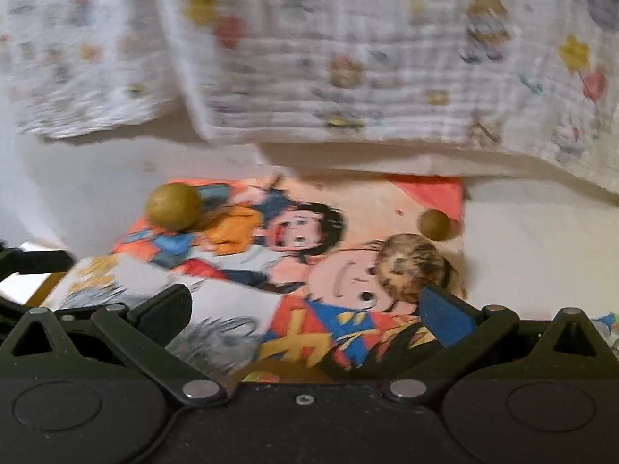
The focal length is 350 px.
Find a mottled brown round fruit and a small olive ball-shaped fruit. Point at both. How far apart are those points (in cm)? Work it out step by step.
Mottled brown round fruit: pixel (412, 266), depth ≈ 22.7 cm
Small olive ball-shaped fruit: pixel (436, 225), depth ≈ 29.4 cm
Difference across the image ≈ 4.8 cm
Depth difference = 29.4 - 22.7 = 6.7 cm
Straight-line distance = sqrt(difference across the image^2 + depth difference^2) = sqrt(4.8^2 + 6.7^2) = 8.2 cm
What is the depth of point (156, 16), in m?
0.312
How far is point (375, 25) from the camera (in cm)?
25.2
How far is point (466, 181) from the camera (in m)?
0.328
